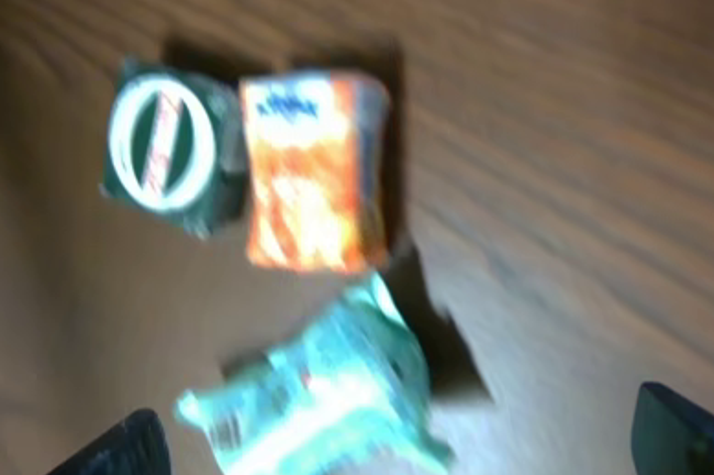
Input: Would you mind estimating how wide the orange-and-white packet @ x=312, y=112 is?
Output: Roughly 5.0 cm
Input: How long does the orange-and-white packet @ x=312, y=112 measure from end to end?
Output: Roughly 7.6 cm
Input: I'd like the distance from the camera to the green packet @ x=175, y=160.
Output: Roughly 25.6 cm
